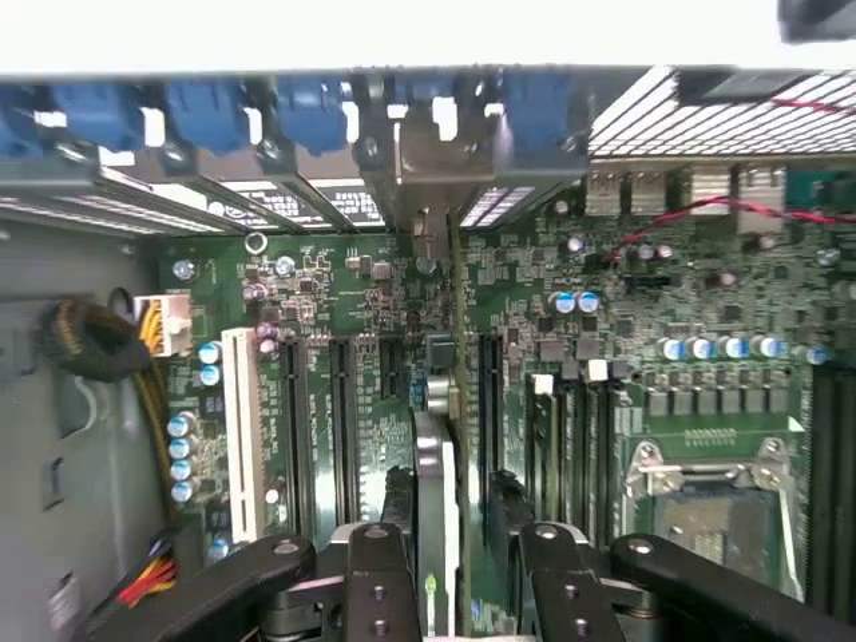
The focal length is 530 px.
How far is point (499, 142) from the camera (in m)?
0.11
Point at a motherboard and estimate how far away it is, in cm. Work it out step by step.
Pixel: (631, 377)
Edges: (171, 445), (812, 372)
Size in the image = √((812 − 171)² + (445 − 372)²) = 645 px
Physical size ≈ 27.1 cm
Depth = focal length × physical size / size in the image = 530 × 27.1 / 645 = 22.3 cm
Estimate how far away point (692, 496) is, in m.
0.23
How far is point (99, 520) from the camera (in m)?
0.18
